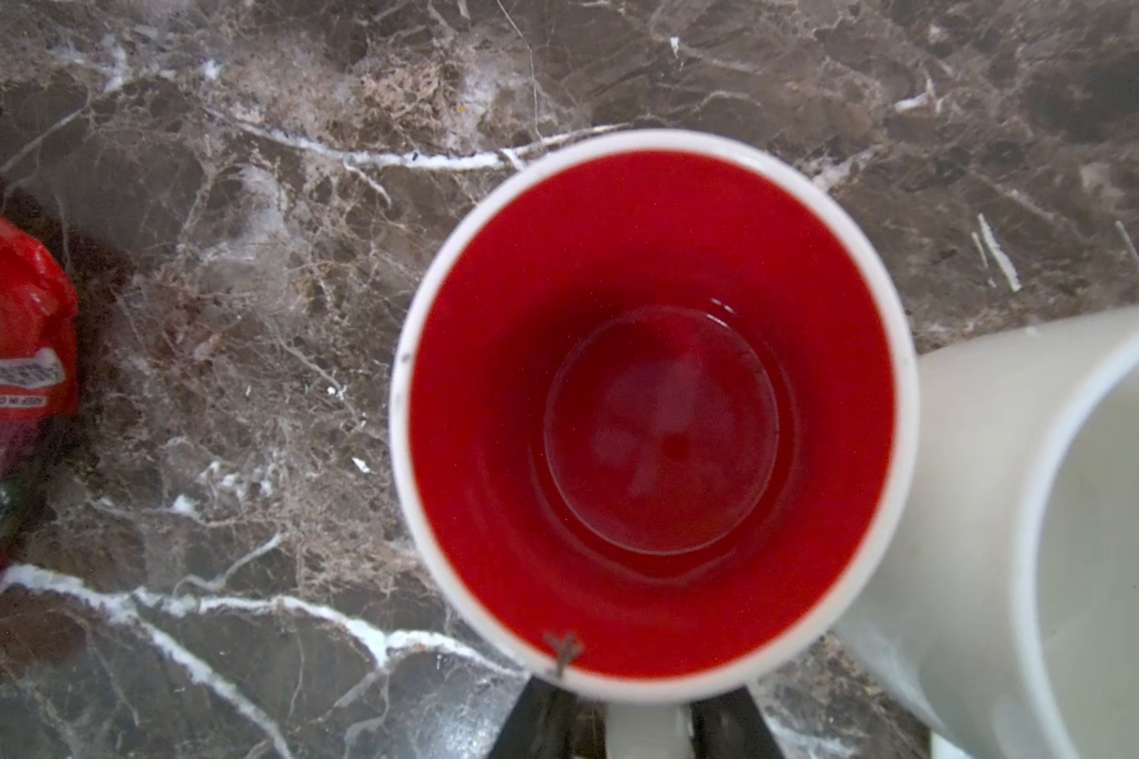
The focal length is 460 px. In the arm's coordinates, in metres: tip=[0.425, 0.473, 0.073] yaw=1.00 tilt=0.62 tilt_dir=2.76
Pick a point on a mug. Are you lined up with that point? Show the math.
Mug: at (655, 384)
Where the gripper would land if it went straight down: (629, 661)
Gap right in the image ≈ 0.004 m
Gap up in the image ≈ 0.061 m
Image right, in the arm's axes = (cos(yaw), sin(yaw)) = (cos(1.00), sin(1.00)) = (0.540, 0.841)
Image up, in the arm's axes = (-sin(yaw), cos(yaw)) = (-0.841, 0.540)
Move = gap right × image right + gap up × image up = 0.004 × (0.540, 0.841) + 0.061 × (-0.841, 0.540) = (-0.049, 0.036) m
Goal = tip + move = (0.425, 0.473) + (-0.049, 0.036) = (0.376, 0.509) m
Distance to move = √((-0.049)² + 0.036²) = 0.061 m
Lined up (within 0.02 m)? 0.061 ≥ 0.02, so no
